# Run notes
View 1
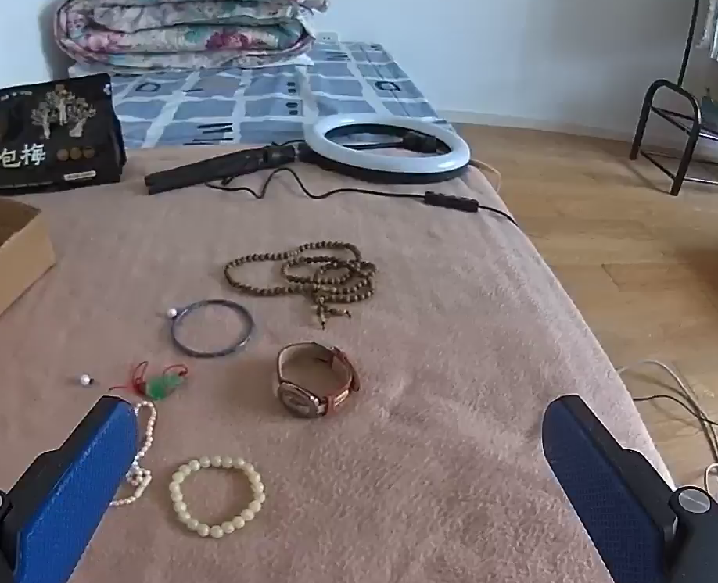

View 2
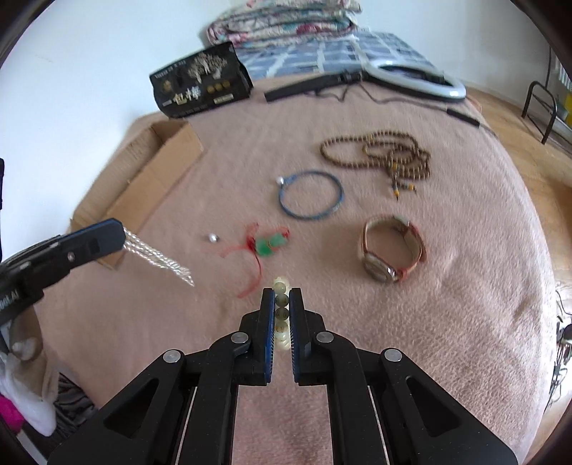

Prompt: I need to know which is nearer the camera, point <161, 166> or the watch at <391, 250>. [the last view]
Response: watch at <391, 250>

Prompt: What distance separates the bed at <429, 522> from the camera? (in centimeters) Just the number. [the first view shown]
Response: 27.7

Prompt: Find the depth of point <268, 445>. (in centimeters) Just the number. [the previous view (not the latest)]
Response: 31.5

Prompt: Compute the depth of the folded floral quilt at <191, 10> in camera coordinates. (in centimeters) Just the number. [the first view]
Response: 104.0

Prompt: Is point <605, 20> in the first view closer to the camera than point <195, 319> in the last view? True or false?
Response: False.

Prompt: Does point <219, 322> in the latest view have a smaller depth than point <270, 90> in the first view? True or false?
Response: True.

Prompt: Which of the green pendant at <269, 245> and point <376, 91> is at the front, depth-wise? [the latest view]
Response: green pendant at <269, 245>

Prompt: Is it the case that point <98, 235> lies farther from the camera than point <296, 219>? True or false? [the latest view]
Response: False.

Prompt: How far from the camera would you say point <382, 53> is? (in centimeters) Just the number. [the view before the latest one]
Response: 140.2

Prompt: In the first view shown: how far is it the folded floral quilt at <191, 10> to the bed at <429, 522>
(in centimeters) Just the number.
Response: 125.1

